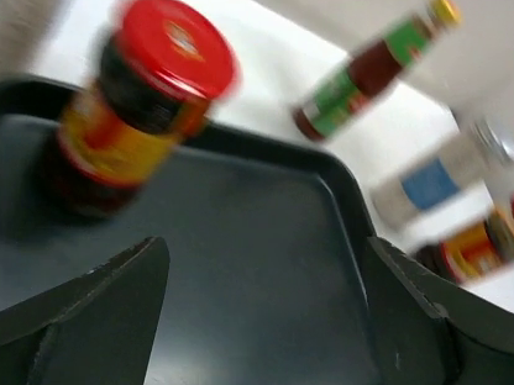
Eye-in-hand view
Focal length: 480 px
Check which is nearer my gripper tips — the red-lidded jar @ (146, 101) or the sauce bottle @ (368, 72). red-lidded jar
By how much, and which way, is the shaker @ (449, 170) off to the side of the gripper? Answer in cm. right 17.5
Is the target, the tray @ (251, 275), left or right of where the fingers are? left
